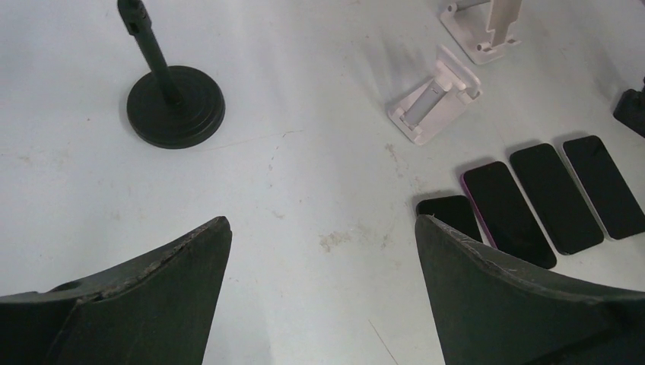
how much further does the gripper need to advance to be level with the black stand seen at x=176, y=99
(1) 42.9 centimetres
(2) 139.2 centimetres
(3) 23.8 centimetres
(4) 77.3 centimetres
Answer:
(3)
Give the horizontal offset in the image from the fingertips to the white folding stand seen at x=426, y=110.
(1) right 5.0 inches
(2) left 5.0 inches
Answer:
(1)
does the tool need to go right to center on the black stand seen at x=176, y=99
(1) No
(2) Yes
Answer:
(1)
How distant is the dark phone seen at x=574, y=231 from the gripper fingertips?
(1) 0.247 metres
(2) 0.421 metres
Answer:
(2)
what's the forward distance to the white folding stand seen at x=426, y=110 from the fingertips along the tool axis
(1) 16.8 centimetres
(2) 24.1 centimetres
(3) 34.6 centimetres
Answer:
(2)
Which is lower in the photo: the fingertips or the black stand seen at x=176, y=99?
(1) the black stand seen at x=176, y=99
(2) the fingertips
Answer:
(2)
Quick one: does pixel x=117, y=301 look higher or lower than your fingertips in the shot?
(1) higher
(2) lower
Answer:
(2)
